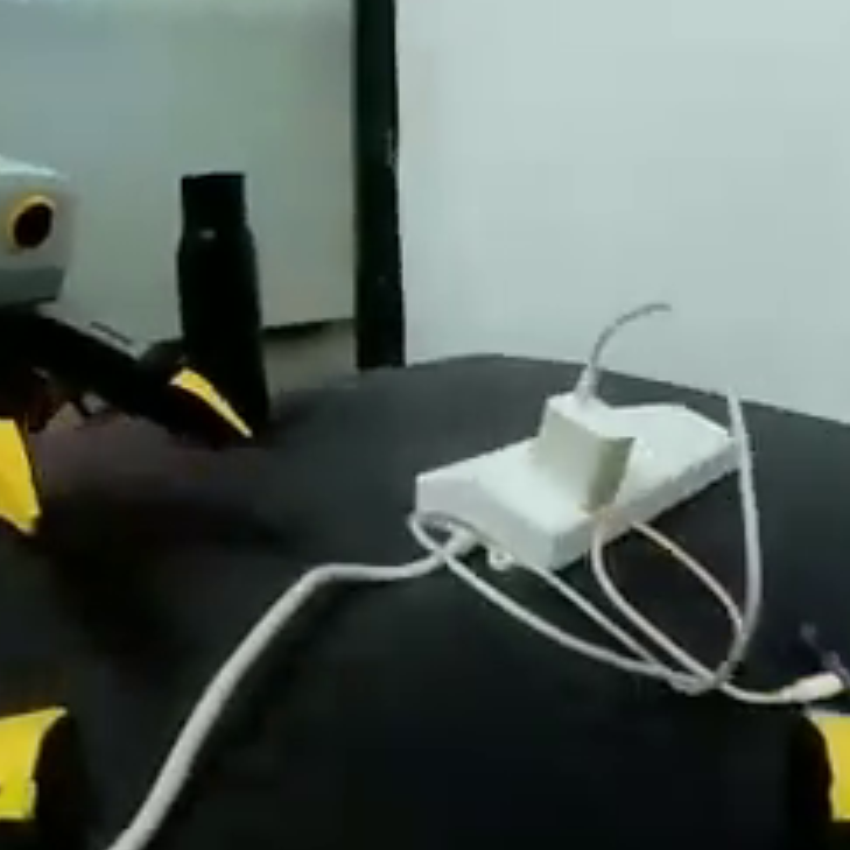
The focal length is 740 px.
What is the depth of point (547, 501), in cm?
37.7
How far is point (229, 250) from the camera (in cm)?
54.5
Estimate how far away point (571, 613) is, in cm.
32.5
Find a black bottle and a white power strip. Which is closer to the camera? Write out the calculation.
Black bottle: pixel (218, 274), depth ~ 54.4 cm
White power strip: pixel (606, 470), depth ~ 36.4 cm
Comparison: 36.4 < 54.4
Closer: white power strip
